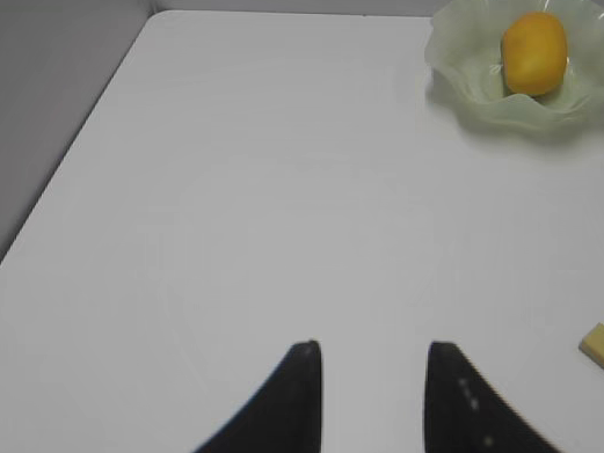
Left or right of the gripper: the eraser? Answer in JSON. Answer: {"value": "right"}
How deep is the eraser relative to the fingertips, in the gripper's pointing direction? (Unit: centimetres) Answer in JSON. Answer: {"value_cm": 23.2}
